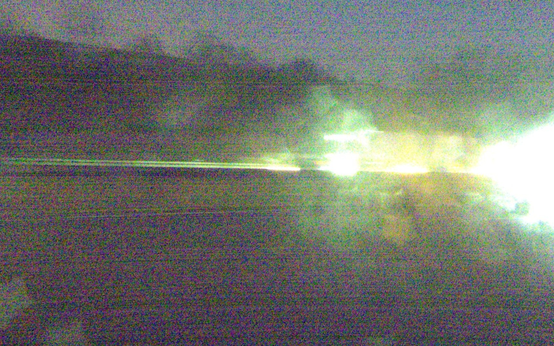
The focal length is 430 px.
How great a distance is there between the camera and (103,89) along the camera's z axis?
1589 inches

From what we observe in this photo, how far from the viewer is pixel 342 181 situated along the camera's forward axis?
52.7 feet

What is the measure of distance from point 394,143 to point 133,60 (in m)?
24.7

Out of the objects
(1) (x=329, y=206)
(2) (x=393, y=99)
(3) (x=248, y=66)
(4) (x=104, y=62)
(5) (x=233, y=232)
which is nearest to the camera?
(5) (x=233, y=232)

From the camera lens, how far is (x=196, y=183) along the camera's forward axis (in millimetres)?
13825

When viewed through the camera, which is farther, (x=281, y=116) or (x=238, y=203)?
(x=281, y=116)

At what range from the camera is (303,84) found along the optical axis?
2134 inches

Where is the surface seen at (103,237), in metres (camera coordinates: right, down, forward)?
(-3.05, 1.09, 8.08)

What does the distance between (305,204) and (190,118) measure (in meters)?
28.4

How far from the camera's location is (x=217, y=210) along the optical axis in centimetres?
1219

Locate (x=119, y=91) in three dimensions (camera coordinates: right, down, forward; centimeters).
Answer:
(-1413, -719, 4086)

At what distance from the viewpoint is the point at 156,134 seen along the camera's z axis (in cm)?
4023

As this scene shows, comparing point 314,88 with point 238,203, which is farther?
point 314,88

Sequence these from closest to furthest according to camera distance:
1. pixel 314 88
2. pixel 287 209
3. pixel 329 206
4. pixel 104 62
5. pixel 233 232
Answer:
1. pixel 233 232
2. pixel 287 209
3. pixel 329 206
4. pixel 104 62
5. pixel 314 88

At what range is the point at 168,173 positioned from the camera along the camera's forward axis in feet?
44.3

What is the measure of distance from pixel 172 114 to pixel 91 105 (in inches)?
266

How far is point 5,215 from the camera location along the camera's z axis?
11.0m

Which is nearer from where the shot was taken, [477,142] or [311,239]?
[311,239]

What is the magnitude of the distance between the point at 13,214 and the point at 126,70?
103ft

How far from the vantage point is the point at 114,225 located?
9476 mm

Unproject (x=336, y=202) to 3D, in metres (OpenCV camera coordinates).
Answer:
(2.17, 1.05, 15.66)

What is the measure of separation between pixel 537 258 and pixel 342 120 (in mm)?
43092

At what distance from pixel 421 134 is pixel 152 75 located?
25457 mm
